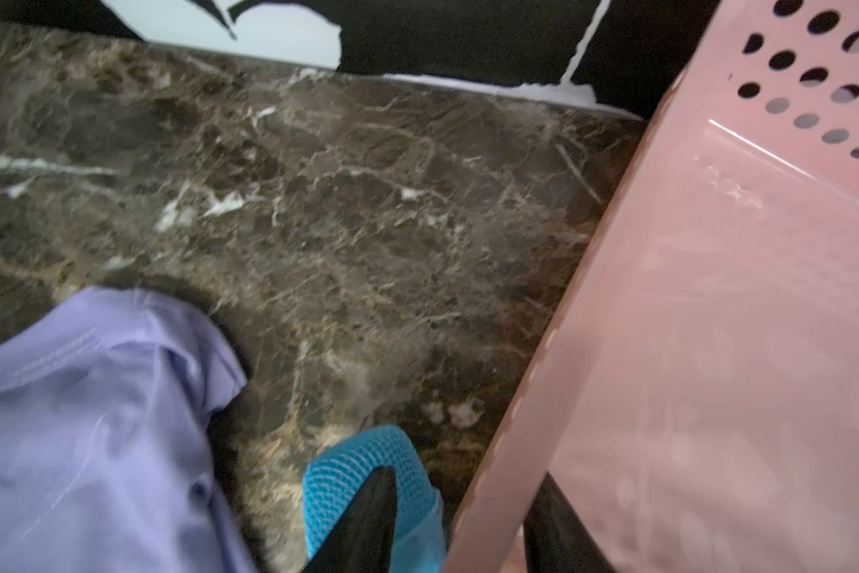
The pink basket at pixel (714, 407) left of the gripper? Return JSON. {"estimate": false}
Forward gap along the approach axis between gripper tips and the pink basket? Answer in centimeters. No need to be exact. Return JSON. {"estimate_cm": 5}
